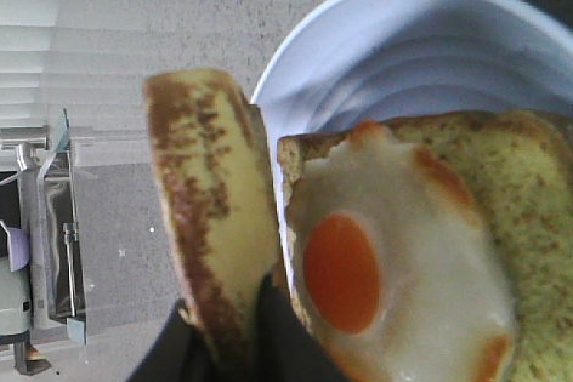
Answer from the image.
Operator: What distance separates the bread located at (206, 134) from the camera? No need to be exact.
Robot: 11 cm, roughly.
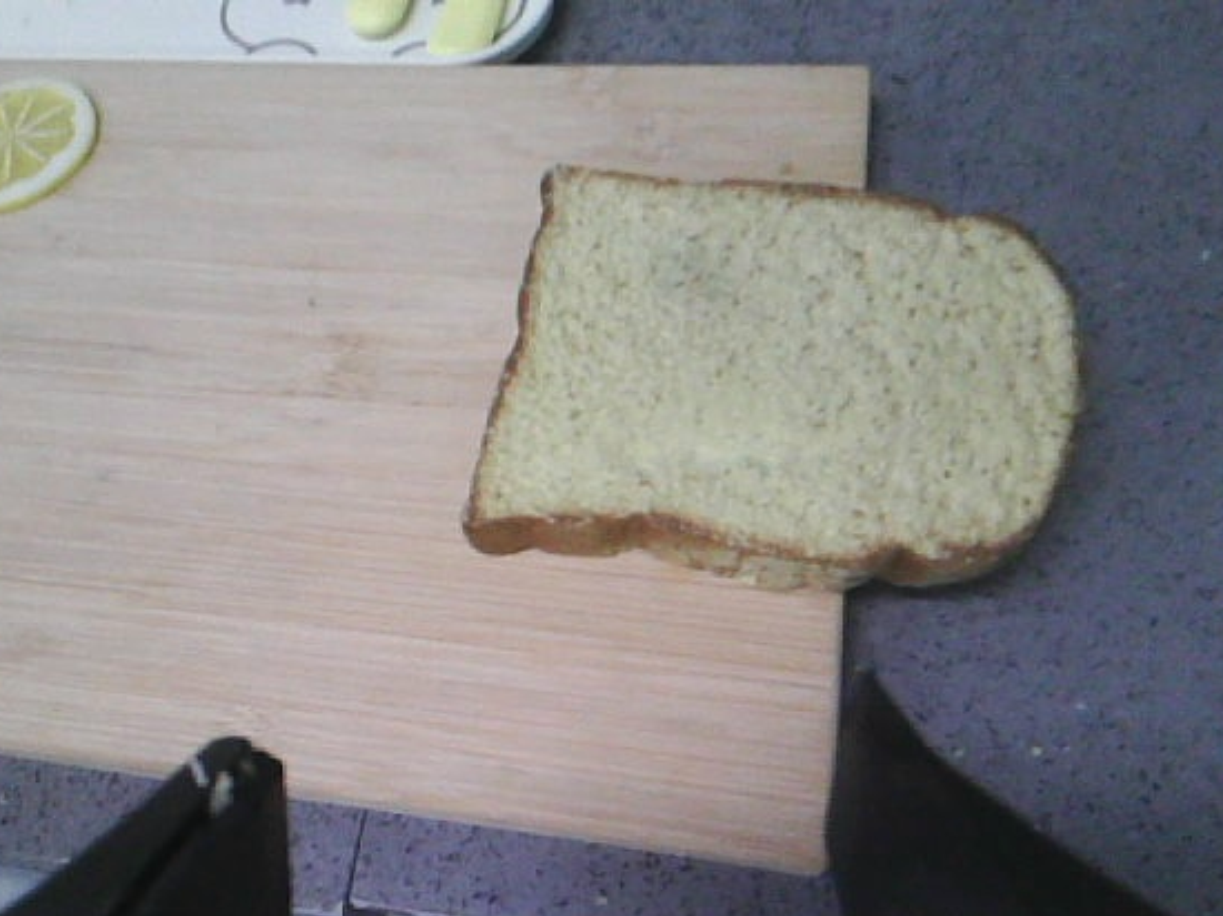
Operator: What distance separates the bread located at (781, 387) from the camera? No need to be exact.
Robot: 27 cm, roughly.
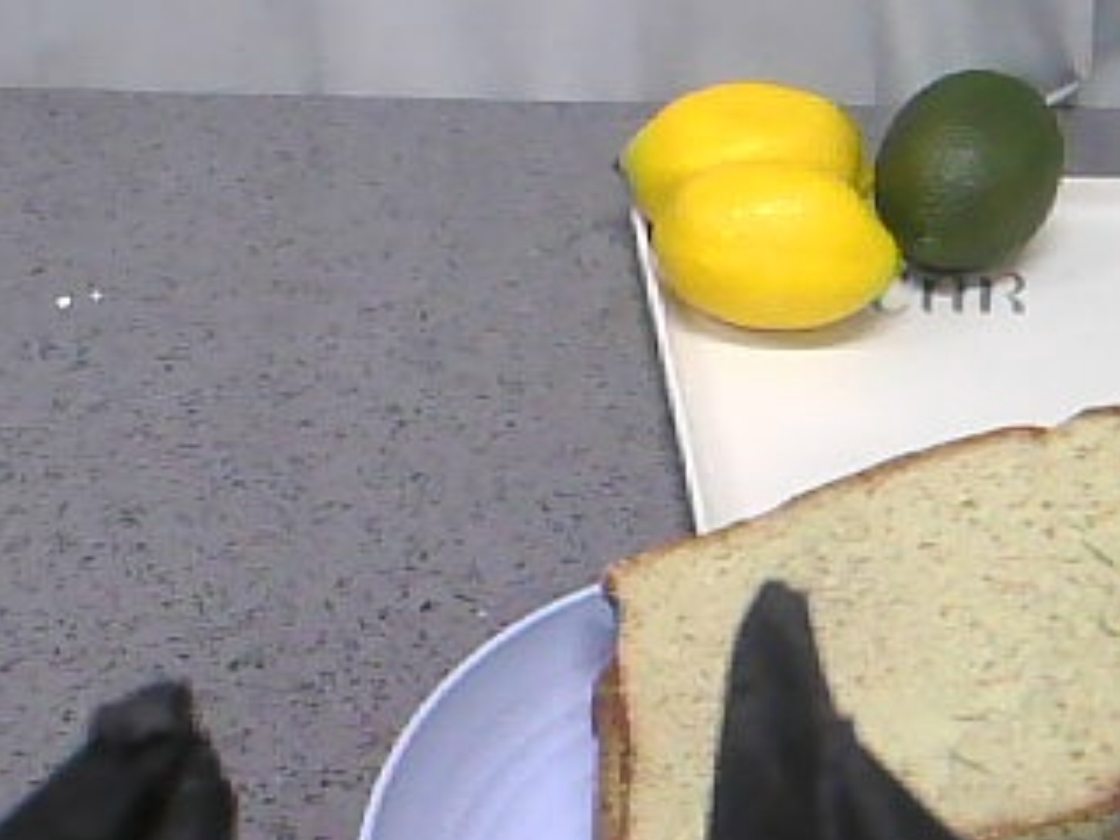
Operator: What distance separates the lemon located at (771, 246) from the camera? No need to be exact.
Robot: 57 cm, roughly.
